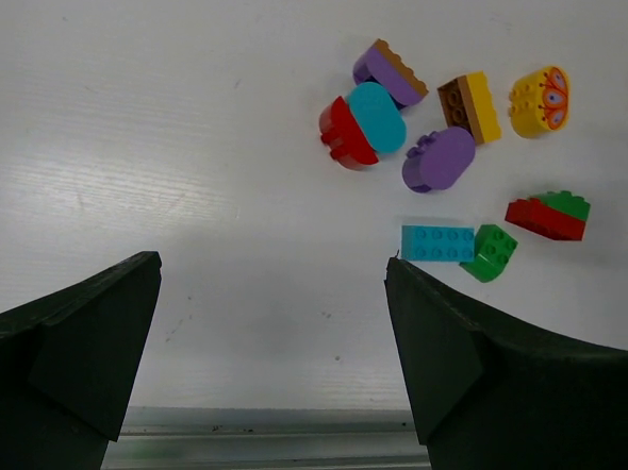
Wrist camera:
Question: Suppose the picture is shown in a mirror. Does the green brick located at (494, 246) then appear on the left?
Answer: Yes.

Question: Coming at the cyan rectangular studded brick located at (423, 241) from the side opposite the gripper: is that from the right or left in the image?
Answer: Right.

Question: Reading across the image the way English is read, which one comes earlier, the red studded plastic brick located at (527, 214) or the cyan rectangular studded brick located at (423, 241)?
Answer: The cyan rectangular studded brick.

